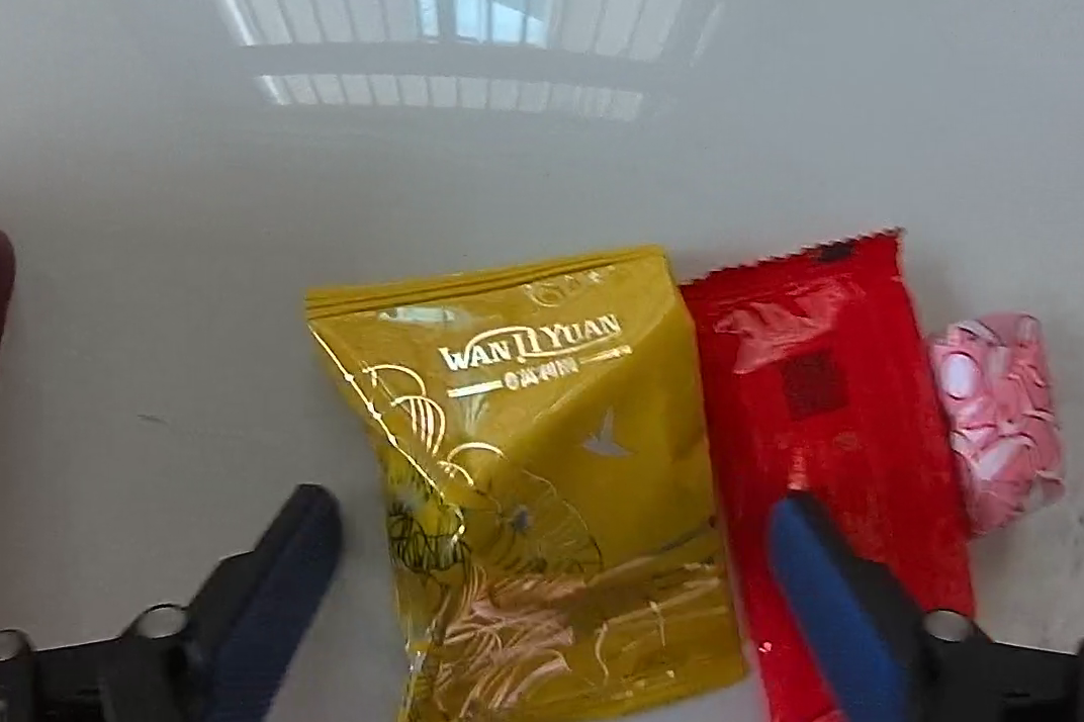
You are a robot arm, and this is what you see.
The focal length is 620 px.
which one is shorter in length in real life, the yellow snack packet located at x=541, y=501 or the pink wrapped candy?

The pink wrapped candy

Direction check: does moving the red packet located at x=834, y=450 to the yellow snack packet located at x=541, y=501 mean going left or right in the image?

Left

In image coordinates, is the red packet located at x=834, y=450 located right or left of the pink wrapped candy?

Left

